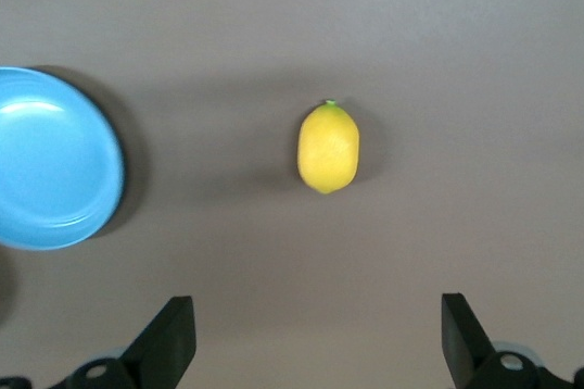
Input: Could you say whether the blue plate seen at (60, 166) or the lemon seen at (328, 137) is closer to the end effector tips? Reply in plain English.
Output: From the fingertips, the nearer of the blue plate seen at (60, 166) and the lemon seen at (328, 137) is the lemon.
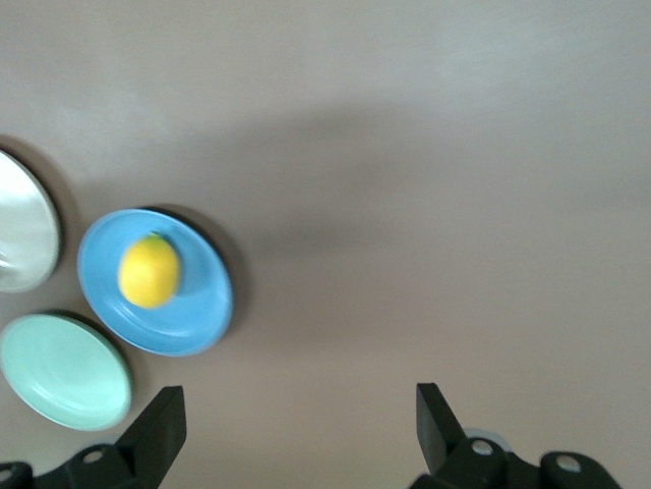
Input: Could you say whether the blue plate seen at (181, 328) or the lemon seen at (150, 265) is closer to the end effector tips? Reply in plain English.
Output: From the fingertips, the nearer of the blue plate seen at (181, 328) and the lemon seen at (150, 265) is the lemon.
